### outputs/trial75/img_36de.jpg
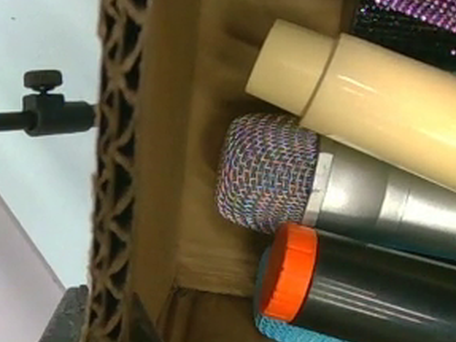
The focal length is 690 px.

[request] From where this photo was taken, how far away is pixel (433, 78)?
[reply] About 20.2 cm.
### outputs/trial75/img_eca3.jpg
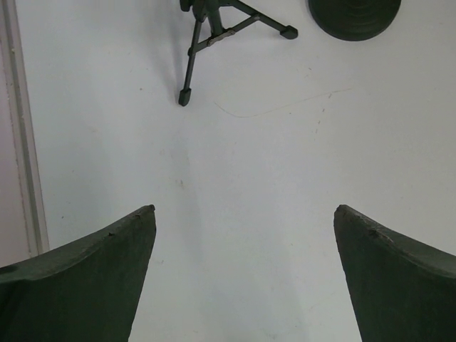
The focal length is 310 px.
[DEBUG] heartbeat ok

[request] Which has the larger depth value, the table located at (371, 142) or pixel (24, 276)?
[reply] The table located at (371, 142).
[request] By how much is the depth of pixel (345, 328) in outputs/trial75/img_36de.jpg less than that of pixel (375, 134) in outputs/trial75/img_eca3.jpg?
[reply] 13.0 cm.
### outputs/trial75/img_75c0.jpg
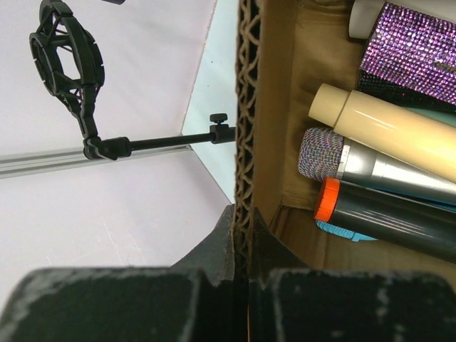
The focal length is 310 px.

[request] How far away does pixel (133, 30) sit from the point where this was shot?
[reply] About 56.2 cm.
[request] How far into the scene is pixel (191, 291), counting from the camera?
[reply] About 3.5 cm.
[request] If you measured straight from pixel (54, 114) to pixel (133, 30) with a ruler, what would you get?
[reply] About 21.6 cm.
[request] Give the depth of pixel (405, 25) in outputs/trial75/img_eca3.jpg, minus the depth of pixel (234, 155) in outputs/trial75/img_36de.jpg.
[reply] 13.3 cm.
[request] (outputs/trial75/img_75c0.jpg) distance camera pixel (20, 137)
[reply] About 58.8 cm.
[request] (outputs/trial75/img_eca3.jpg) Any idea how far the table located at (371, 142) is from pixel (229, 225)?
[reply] About 19.3 cm.
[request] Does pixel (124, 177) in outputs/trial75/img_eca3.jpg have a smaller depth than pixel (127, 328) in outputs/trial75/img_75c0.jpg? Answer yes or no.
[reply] No.
